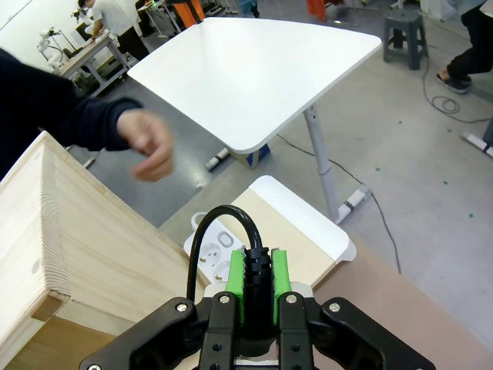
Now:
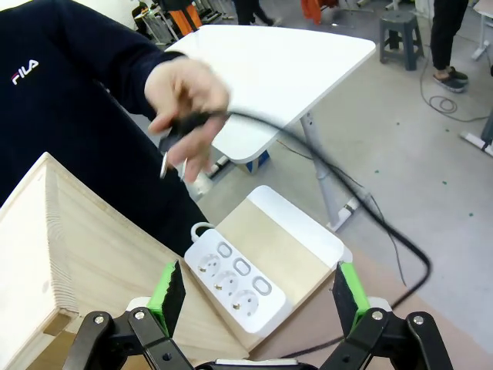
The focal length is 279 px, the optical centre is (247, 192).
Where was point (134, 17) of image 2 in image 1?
[137, 9]
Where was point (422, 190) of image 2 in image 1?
[423, 189]
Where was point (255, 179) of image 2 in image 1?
[255, 173]
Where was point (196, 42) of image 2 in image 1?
[199, 35]
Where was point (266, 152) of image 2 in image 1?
[266, 145]
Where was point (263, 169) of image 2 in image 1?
[264, 164]
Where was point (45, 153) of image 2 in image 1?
[44, 132]
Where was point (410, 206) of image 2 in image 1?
[410, 204]
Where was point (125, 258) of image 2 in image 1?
[122, 243]
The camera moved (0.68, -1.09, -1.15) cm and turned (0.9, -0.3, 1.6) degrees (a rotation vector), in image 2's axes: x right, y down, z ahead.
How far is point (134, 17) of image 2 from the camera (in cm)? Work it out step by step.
In image 1: (137, 9)
Lens distortion: too large to triangulate
Depth ~ 458.6 cm
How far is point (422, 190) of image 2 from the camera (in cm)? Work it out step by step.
In image 1: (423, 189)
Lens distortion: too large to triangulate
Depth ~ 133.9 cm
